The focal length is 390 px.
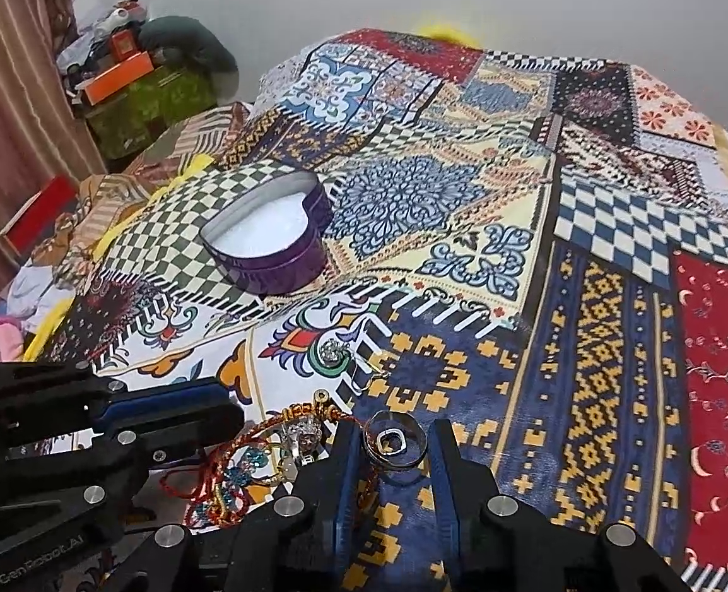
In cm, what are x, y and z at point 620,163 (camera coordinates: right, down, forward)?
(25.6, -14.3, 31.9)

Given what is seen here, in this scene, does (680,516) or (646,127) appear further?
(646,127)

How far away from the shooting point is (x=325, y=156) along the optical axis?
0.435 m

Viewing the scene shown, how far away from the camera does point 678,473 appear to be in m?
0.105

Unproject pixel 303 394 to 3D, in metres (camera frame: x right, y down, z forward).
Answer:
(-0.026, 0.040, 0.158)

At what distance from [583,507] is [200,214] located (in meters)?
0.358

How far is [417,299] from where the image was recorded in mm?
181

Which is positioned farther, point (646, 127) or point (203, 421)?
point (646, 127)

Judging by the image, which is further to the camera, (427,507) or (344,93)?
(344,93)

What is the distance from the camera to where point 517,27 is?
1.010m

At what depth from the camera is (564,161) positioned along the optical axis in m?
0.304

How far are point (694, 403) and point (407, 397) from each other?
0.139 m

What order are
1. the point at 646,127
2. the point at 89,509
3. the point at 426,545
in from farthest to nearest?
the point at 646,127, the point at 426,545, the point at 89,509

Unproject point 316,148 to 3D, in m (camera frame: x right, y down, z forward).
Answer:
(-0.058, -0.178, 0.444)

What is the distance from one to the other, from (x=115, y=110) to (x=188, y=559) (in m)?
1.733

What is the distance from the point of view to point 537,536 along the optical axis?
0.198 ft

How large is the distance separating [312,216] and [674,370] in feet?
0.788

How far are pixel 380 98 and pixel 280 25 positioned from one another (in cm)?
117.2

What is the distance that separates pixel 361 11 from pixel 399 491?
1.516m

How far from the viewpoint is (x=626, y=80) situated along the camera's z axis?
48.0 cm

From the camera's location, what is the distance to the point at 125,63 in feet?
3.516

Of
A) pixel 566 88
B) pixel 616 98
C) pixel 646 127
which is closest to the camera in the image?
pixel 646 127

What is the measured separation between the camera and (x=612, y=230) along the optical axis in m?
0.205
